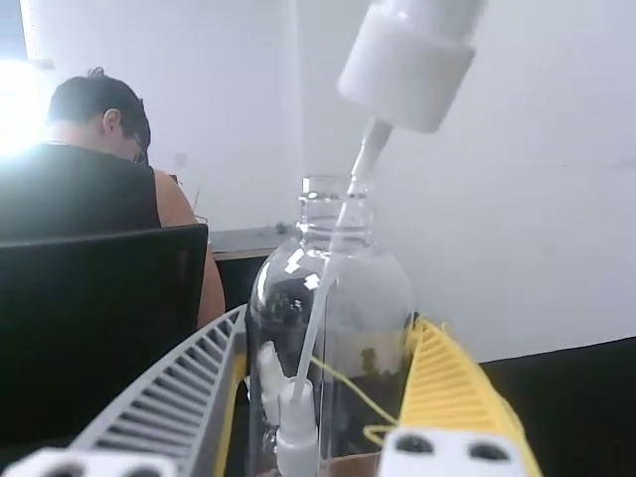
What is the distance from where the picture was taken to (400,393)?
11.4 cm

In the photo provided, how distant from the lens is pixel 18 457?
40.1cm

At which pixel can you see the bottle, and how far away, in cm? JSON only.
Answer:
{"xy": [338, 298], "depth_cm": 10.9}

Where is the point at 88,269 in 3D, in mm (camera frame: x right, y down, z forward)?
(-266, 45, 556)

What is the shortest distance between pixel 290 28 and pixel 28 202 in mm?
1667

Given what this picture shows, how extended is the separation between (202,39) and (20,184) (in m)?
1.58

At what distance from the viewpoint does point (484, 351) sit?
1.16 m

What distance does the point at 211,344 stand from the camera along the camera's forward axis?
11.1cm

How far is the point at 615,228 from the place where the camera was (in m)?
0.78

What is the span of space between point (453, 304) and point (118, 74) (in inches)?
67.42

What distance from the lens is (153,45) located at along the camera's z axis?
202.9cm

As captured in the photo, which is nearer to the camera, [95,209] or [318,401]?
[318,401]

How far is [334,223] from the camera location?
11.2cm

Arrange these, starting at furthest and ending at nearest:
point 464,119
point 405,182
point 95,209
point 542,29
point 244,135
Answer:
point 244,135
point 405,182
point 464,119
point 542,29
point 95,209

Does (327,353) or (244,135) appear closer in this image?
(327,353)

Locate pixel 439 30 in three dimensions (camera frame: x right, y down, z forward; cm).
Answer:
(2.6, -3.9, 8.7)

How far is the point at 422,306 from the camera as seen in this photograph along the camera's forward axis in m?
1.43

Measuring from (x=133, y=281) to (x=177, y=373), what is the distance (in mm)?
528
